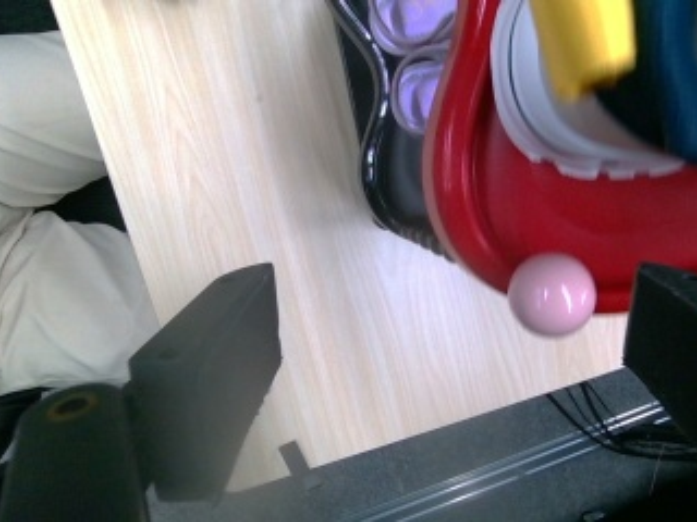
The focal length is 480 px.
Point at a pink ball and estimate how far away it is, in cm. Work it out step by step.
Pixel: (552, 294)
Edges: (508, 295), (595, 295)
Apparent span = 595 - 508 = 87 px
Real span ≈ 3.0 cm
Distance = focal length · real span / apparent span = 480 · 3.0 / 87 = 16.6 cm
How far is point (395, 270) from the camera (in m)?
0.51
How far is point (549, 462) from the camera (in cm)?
131.7
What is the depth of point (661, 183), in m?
0.18
